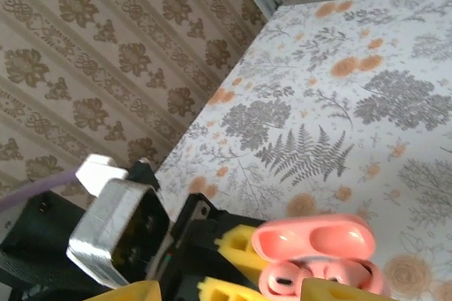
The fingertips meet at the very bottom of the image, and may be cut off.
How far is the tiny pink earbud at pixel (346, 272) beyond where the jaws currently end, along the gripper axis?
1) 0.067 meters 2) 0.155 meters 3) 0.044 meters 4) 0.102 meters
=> 3
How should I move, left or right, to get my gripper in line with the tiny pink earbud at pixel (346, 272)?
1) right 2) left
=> 1
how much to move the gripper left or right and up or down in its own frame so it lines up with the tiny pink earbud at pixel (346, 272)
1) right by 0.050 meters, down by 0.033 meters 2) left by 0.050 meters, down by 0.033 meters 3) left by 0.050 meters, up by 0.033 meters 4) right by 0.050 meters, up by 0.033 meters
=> 1
